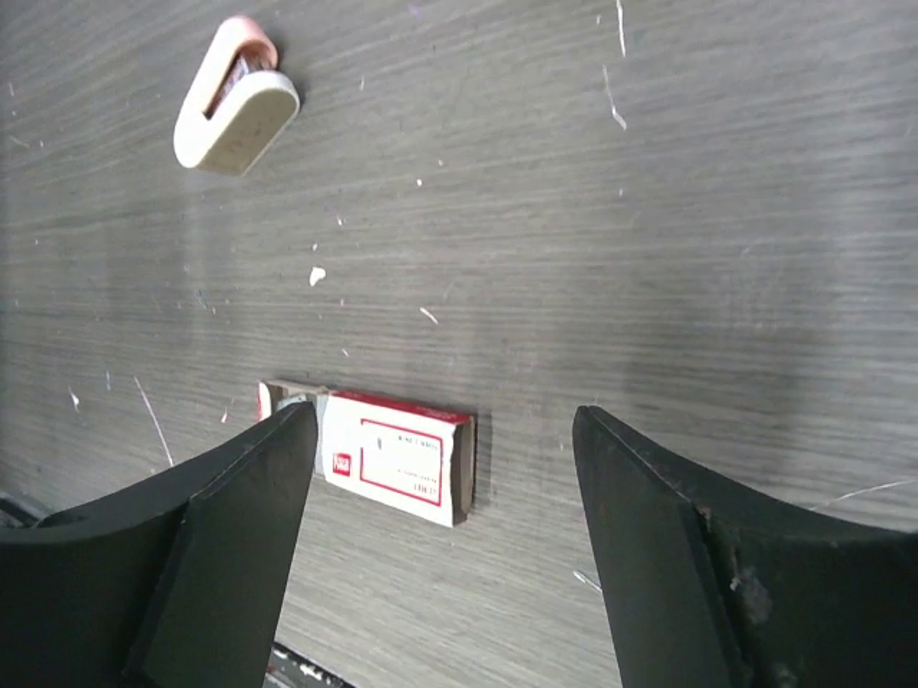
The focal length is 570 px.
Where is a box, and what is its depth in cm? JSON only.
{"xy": [403, 455], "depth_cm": 21.7}
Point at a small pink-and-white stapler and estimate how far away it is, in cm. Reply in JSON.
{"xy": [240, 103], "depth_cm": 23.1}
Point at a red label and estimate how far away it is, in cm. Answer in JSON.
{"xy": [342, 459], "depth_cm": 23.5}
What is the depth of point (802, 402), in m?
0.148
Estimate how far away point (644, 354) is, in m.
0.171
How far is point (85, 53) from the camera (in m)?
0.357
